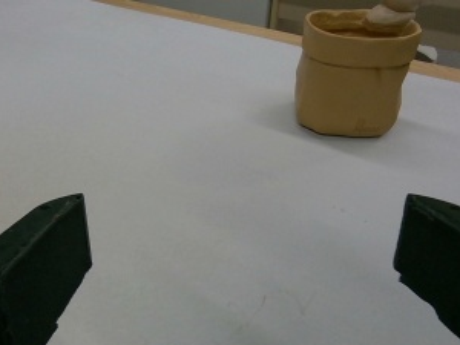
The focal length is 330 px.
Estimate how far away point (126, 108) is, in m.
0.290
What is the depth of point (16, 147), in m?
0.248
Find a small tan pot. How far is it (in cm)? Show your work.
Position in the image: (354, 60)
Opposite edges: (299, 64), (402, 81)
Apparent span = √((402 − 299)² + (81 − 64)²) = 104 px
True span ≈ 7.1 cm
Distance = focal length × true span / apparent span = 330 × 7.1 / 104 = 22.5 cm
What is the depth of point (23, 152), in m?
0.244
